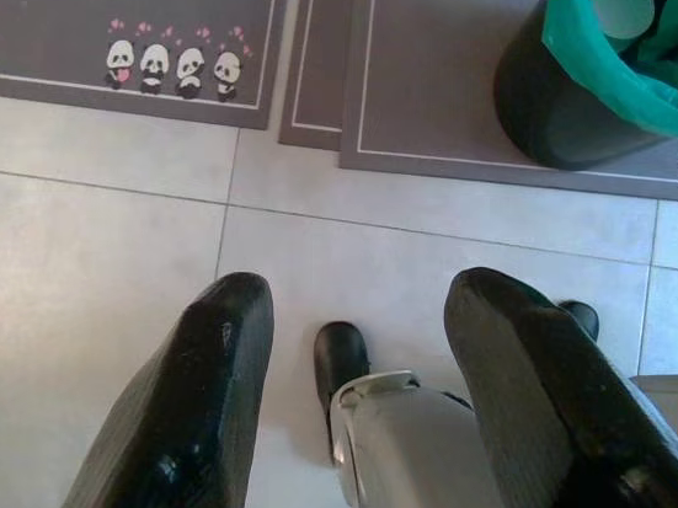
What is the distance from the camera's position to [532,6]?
0.66m

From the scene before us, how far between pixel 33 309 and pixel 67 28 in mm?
379

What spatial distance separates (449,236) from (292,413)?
1.021 feet

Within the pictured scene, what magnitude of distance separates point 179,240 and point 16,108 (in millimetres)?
285

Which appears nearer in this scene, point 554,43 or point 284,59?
point 554,43

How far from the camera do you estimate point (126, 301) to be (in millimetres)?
650

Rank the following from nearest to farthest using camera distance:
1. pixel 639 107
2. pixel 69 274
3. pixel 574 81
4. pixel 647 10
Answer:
1. pixel 639 107
2. pixel 574 81
3. pixel 647 10
4. pixel 69 274

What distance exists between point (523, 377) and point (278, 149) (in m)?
0.62

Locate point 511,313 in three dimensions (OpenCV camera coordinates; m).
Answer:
(0.026, 0.009, 0.076)

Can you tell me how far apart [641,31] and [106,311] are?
70.6cm

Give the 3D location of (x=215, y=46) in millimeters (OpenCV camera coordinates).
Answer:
(-164, -277, 660)

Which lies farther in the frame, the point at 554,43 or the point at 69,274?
the point at 69,274

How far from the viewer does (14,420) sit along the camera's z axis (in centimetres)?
64.3

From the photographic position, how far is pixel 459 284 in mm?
100

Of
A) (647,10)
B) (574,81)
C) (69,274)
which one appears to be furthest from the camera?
(69,274)

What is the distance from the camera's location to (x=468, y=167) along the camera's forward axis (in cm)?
66.0

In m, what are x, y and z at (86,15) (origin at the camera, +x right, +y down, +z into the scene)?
(-0.339, -0.321, 0.657)

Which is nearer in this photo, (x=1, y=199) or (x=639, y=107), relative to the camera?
(x=639, y=107)

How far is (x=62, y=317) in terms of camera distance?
25.52 inches

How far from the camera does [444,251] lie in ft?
2.17

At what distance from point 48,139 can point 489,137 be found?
1.927ft

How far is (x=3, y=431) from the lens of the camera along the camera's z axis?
0.64 meters

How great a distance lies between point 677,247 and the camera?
2.196 feet
